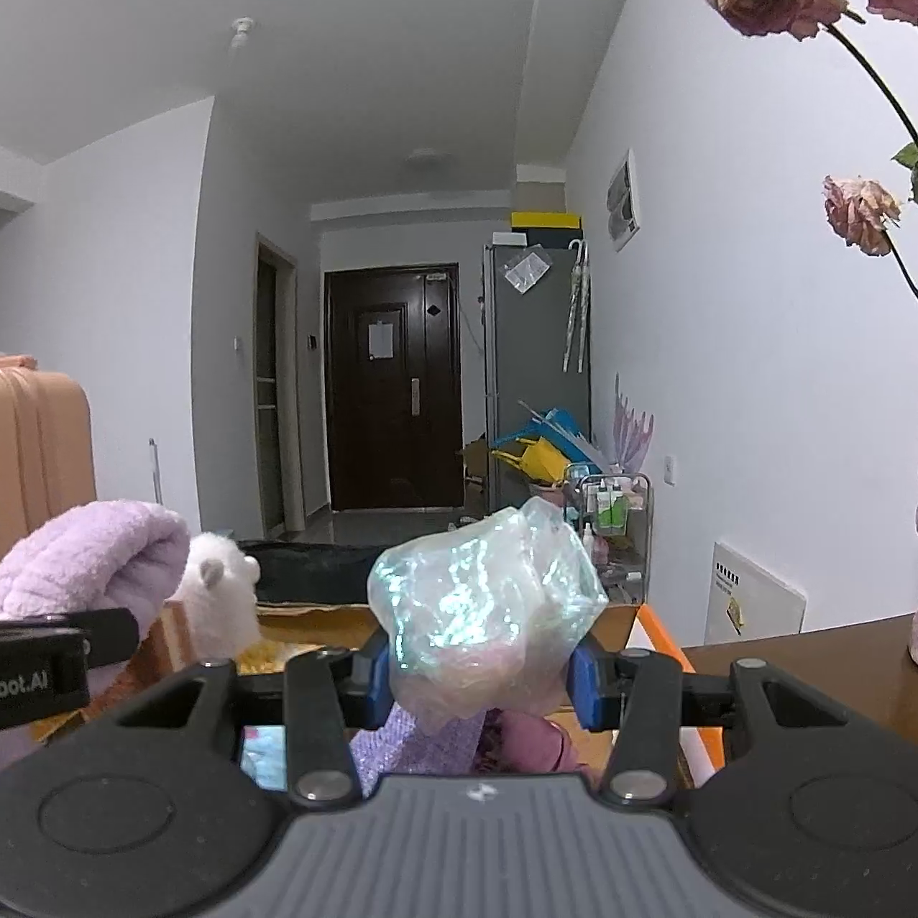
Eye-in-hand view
Input: In image coordinates, must the lilac towel roll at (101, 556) move up or down to reach the fridge at (524, 328)?
1: down
2: up
Output: 2
Input: Which way across the photo must the lilac towel roll be dragged so that it reaches the fridge at (524, 328)? Pick right or left.
1: right
2: left
Output: 1
Input: versus the lilac towel roll, is the fridge at (524, 328) farther or closer in camera depth?
1: farther
2: closer
Output: 1
Input: Tell me whether the iridescent plastic bag at (484, 607) has to head closer to the camera or farther from the camera to reach the fridge at (524, 328).
1: farther
2: closer
Output: 1
